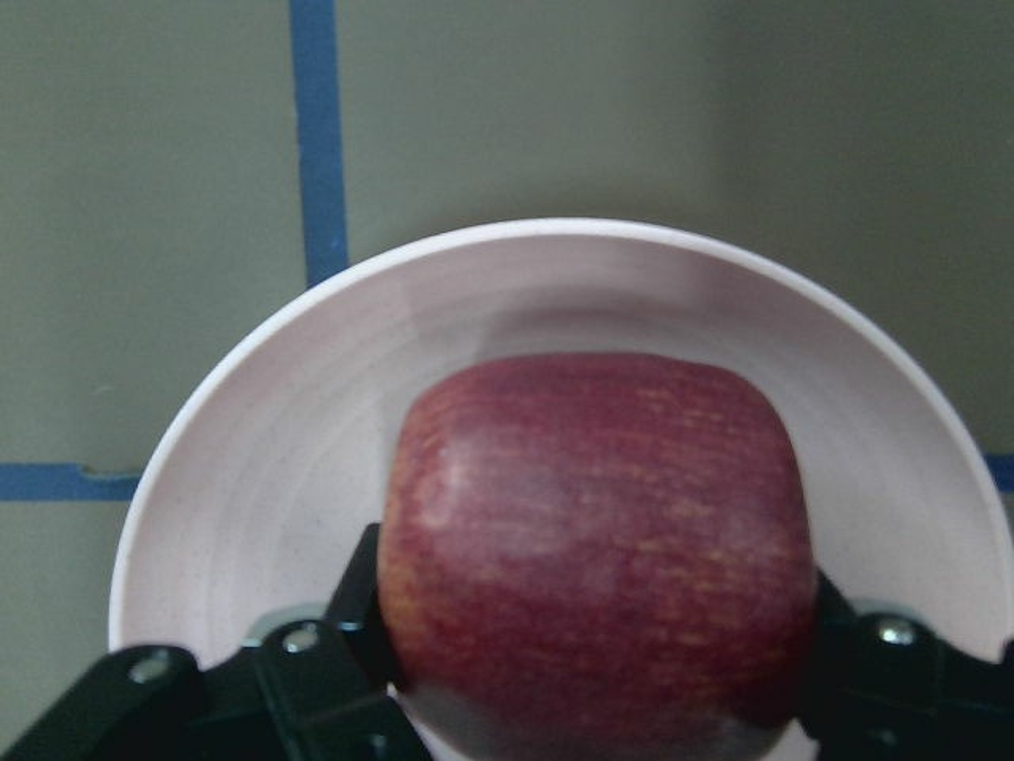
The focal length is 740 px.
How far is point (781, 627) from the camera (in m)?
0.110
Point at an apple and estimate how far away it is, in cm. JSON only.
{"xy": [596, 571], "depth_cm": 10.5}
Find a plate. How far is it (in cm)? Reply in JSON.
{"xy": [259, 495], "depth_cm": 17.1}
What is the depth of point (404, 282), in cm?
15.0
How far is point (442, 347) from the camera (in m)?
0.162
